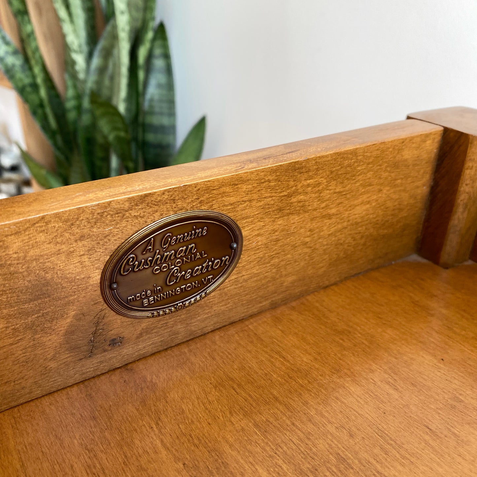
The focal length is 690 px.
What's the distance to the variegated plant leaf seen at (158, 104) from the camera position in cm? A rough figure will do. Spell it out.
ninety-five centimetres
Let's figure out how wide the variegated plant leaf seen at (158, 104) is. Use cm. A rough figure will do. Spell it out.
four centimetres
